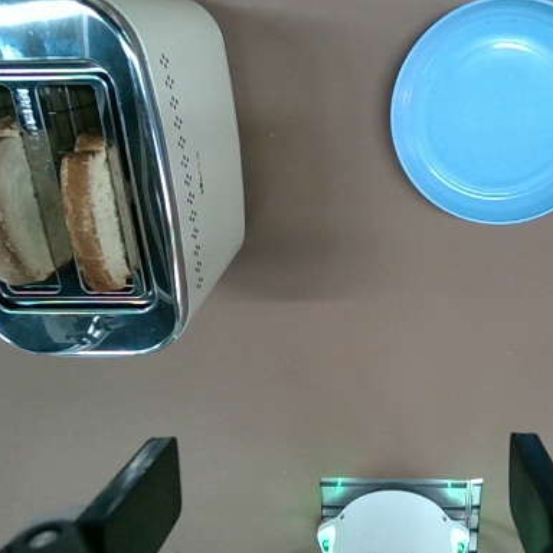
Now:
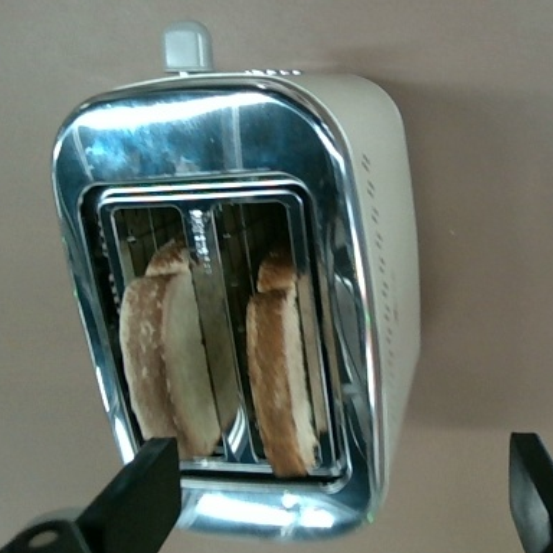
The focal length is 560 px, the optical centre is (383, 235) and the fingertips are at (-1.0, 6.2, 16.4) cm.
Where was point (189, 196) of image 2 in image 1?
[16, 78]
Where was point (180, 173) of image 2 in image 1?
[7, 58]
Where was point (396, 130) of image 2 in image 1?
[214, 43]
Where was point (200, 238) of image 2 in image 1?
[28, 111]
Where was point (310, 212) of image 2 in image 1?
[114, 94]
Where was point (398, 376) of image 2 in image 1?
[206, 235]
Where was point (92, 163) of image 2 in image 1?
out of view
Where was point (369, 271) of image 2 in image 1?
[164, 142]
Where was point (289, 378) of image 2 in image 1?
[94, 210]
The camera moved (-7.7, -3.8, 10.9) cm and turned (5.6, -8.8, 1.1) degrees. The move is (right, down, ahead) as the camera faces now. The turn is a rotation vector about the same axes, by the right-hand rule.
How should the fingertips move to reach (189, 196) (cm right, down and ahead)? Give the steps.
In image 1: (16, 78)
Lens distortion: too large to triangulate
Depth ~ 25.3 cm
Right of the camera = (x - centre x) * depth / focal length = (189 - 383) * 25.3 / 560 = -8.8 cm
Down from the camera = (y - centre y) * depth / focal length = (196 - 235) * 25.3 / 560 = -1.8 cm
From the fingertips = (right, down, depth) - fingertips = (-8.8, -1.8, 25.3) - (-1.0, 6.2, 16.4) = (-7.8, -8.0, 8.9) cm
Between the fingers? no
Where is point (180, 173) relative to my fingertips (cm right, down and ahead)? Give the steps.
In image 1: (7, 58)
Lens distortion: too large to triangulate
Depth ~ 25.0 cm
Right of the camera = (x - centre x) * depth / focal length = (180 - 383) * 25.0 / 560 = -9.1 cm
Down from the camera = (y - centre y) * depth / focal length = (173 - 235) * 25.0 / 560 = -2.8 cm
From the fingertips = (right, down, depth) - fingertips = (-9.1, -2.8, 25.0) - (-1.0, 6.2, 16.4) = (-8.1, -9.0, 8.6) cm
Between the fingers? no
